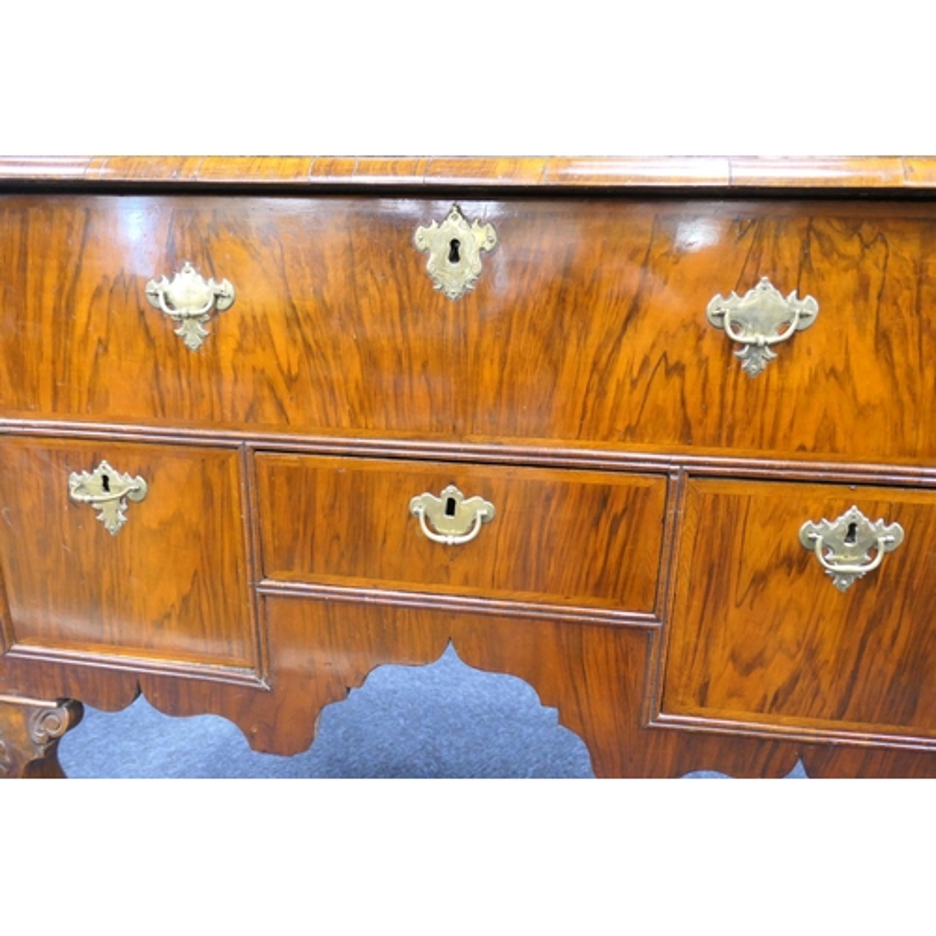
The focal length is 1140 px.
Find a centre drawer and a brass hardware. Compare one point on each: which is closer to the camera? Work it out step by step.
Centre drawer: pixel (485, 551), depth ≈ 104.6 cm
Brass hardware: pixel (760, 321), depth ≈ 94.5 cm
Compare the depths: 94.5 < 104.6
Closer: brass hardware
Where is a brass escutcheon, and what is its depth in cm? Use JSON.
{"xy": [850, 545], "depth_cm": 98.5}
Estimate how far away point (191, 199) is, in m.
0.98
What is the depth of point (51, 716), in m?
1.16
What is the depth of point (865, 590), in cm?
100.1
